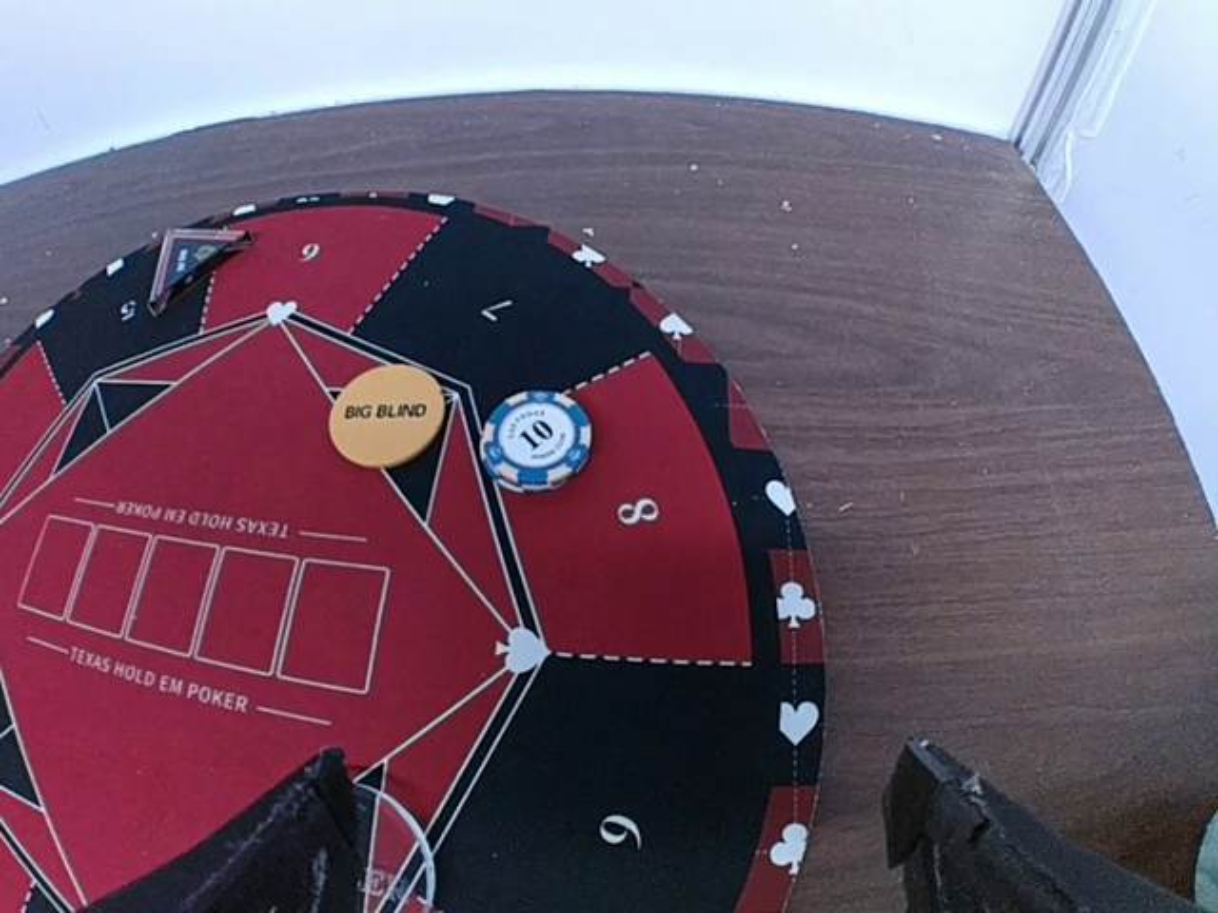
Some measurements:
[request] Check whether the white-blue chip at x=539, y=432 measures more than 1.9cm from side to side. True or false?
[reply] true
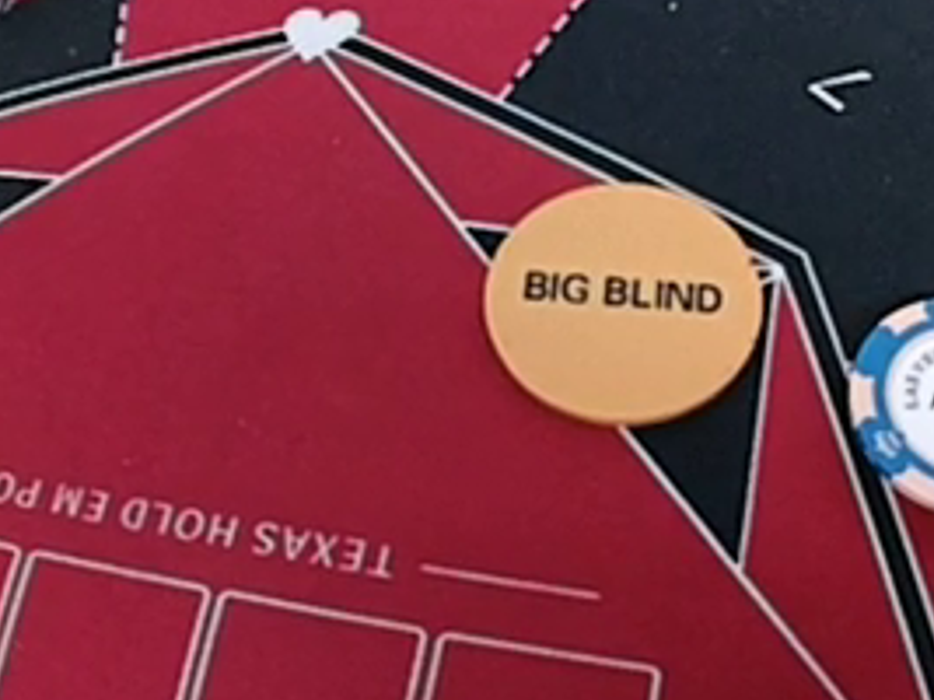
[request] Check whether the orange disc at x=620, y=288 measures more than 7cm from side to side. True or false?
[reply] false
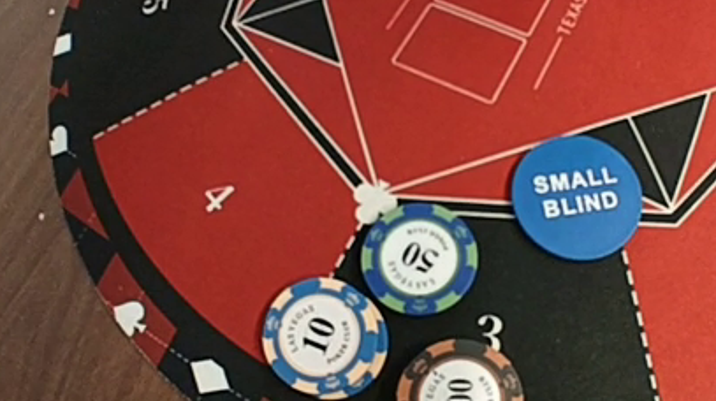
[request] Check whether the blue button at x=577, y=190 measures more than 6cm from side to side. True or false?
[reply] false
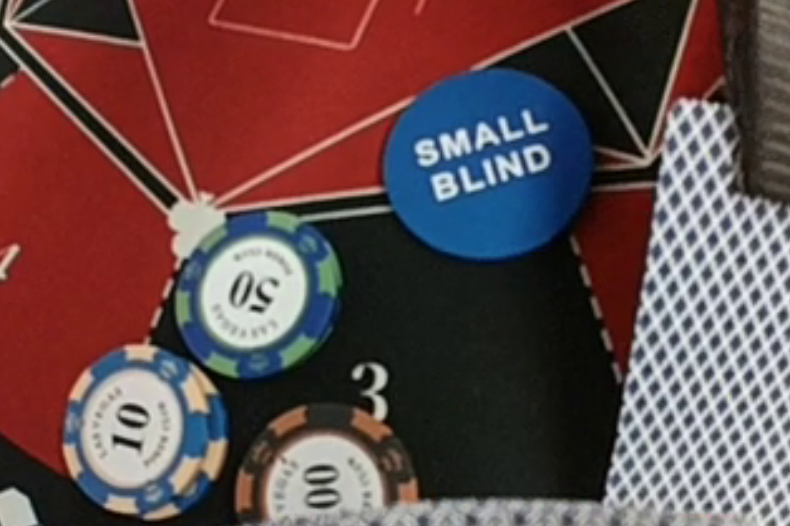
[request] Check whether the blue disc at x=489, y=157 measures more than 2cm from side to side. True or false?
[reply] true
